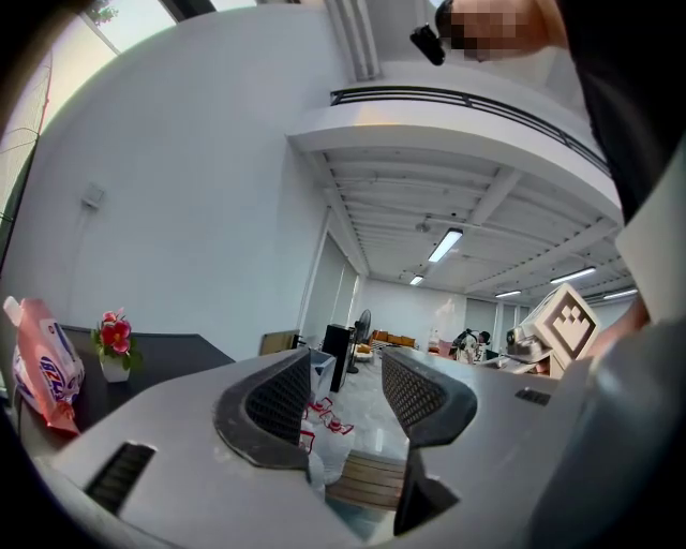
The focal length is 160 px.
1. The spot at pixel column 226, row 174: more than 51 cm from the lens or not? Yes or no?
yes
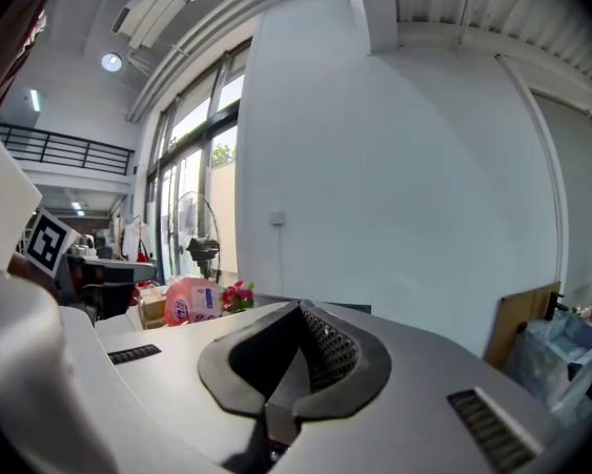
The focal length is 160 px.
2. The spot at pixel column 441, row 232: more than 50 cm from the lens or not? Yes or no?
yes
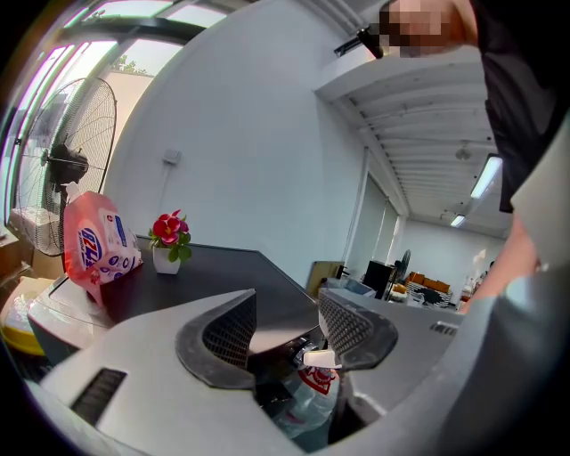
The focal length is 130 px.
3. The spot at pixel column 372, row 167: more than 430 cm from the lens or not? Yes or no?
no
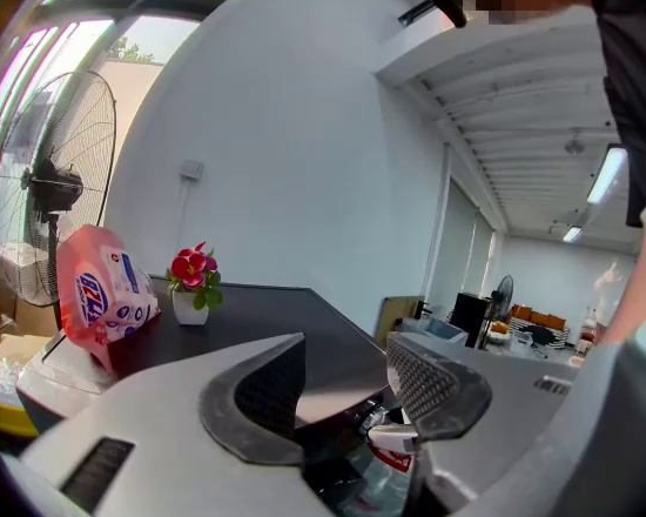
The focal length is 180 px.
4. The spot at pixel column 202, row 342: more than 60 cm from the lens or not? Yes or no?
no
